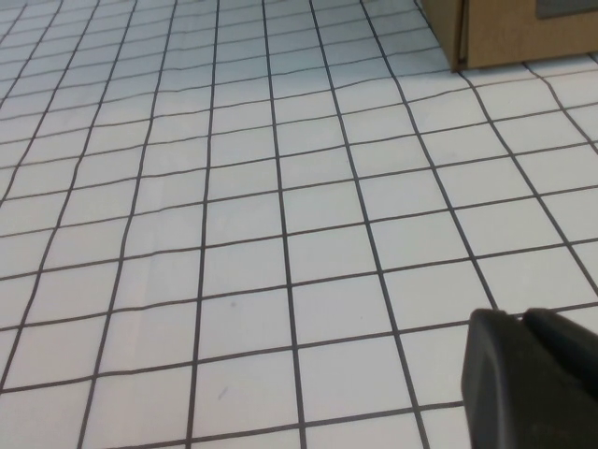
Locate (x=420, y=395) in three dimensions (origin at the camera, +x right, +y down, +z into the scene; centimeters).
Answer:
(4.9, 6.8, 23.6)

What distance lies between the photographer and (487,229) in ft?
0.972

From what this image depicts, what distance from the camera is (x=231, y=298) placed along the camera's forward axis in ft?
0.952

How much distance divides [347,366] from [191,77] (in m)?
0.315

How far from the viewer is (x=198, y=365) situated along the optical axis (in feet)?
0.866

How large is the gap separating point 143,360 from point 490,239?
0.181 metres

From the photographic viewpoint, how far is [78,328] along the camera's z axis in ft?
0.960

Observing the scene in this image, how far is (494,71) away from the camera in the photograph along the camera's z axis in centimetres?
40.5

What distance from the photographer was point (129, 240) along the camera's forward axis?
0.337 m

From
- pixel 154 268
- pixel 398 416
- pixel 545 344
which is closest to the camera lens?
pixel 545 344

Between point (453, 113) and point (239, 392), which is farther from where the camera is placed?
point (453, 113)

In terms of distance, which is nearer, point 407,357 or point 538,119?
point 407,357

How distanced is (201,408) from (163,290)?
77 mm

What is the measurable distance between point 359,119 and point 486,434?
0.310m

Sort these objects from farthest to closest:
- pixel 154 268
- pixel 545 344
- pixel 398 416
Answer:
pixel 154 268 > pixel 398 416 > pixel 545 344

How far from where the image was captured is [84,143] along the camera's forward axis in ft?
1.400

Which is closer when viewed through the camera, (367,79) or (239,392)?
(239,392)

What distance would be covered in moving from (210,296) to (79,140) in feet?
0.687

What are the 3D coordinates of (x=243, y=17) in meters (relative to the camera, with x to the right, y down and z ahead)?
(-0.056, -0.205, 0.552)

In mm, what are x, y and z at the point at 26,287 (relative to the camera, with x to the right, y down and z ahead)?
(-154, 32, 322)

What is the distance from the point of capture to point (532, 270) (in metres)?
0.272

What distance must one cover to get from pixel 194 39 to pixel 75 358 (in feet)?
1.145

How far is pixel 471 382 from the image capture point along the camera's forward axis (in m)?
0.112
